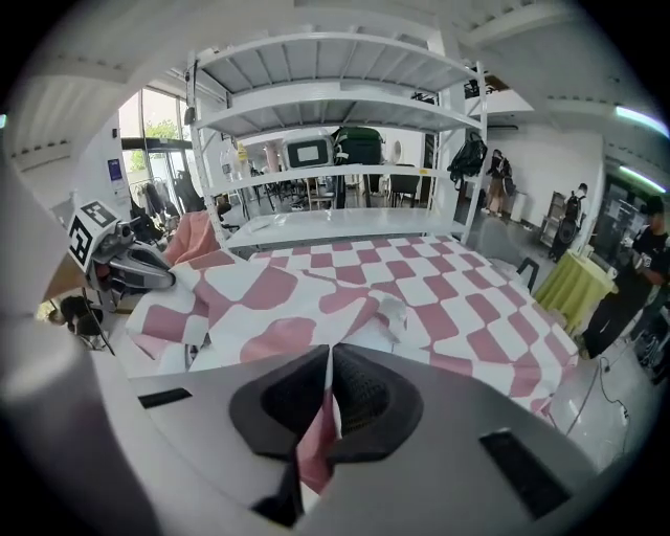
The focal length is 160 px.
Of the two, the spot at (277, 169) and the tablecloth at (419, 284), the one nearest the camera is the tablecloth at (419, 284).
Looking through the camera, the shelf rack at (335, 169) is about 33 inches away.
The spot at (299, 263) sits 19 inches from the camera.
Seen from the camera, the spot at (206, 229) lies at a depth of 48 inches.
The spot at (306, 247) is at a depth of 22 inches.
